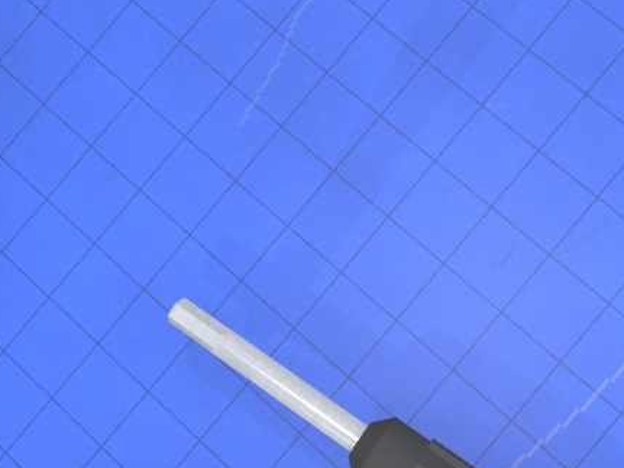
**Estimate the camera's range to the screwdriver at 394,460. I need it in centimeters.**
I'd say 13.5cm.

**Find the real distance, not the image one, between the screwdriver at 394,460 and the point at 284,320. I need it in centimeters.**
Roughly 3.3cm.

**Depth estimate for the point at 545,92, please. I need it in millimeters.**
Its depth is about 147mm.

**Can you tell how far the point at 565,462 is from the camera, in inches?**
Close to 5.6in.

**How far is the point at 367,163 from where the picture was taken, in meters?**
0.154m.

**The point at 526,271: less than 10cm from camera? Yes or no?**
no

